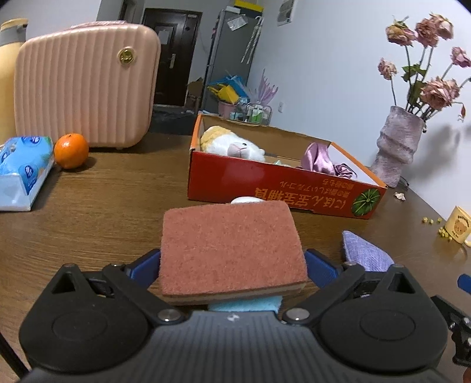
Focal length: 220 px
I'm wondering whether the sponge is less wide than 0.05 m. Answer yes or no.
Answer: No
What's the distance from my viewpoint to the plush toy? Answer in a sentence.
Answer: Seen from the camera, the plush toy lies at a depth of 0.281 m.
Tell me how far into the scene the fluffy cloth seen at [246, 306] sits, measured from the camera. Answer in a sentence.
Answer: The fluffy cloth seen at [246, 306] appears at a camera distance of 0.138 m.
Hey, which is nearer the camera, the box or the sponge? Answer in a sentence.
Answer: Of the box and the sponge, the shallower in depth is the sponge.
